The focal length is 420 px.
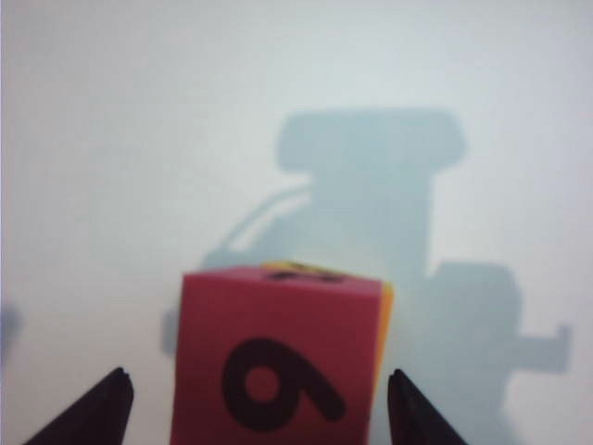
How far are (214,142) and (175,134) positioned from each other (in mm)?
21

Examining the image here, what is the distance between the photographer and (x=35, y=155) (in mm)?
226

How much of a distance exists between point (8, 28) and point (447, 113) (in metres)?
0.239

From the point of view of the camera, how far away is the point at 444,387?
0.185 m

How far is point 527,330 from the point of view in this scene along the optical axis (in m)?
0.179

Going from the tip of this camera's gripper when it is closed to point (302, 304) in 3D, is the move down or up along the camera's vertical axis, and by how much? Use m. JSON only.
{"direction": "up", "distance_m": 0.018}

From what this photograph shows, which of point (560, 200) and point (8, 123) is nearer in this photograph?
point (560, 200)

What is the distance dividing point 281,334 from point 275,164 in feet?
0.388

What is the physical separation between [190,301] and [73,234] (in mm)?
152

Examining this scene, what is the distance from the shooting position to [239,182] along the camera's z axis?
205mm

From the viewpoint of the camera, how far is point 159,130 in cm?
21.3

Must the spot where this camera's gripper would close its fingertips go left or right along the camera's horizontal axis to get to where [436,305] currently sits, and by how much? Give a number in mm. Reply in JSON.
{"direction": "right", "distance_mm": 68}

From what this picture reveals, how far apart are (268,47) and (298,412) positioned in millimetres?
167

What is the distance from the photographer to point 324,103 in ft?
0.649

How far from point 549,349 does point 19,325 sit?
25.8 centimetres

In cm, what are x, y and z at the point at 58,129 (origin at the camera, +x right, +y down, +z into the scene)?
(-12.9, -4.9, 22.4)

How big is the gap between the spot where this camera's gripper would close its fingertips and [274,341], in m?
0.010

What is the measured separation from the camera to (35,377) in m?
0.222

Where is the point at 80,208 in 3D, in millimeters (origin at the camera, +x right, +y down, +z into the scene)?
(-115, -7, 220)

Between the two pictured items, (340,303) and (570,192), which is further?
(570,192)

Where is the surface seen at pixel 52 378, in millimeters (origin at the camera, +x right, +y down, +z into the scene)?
(-130, 82, 220)

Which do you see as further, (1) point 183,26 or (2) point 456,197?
(1) point 183,26

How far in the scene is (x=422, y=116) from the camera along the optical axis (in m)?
0.189

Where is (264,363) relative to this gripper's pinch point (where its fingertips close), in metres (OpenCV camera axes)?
(0.000, -0.004, 0.001)

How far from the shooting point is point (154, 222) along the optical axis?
0.697 feet

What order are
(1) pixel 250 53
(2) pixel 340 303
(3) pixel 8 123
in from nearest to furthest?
1. (2) pixel 340 303
2. (1) pixel 250 53
3. (3) pixel 8 123

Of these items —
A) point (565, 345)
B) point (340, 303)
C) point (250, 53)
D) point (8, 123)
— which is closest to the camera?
point (340, 303)
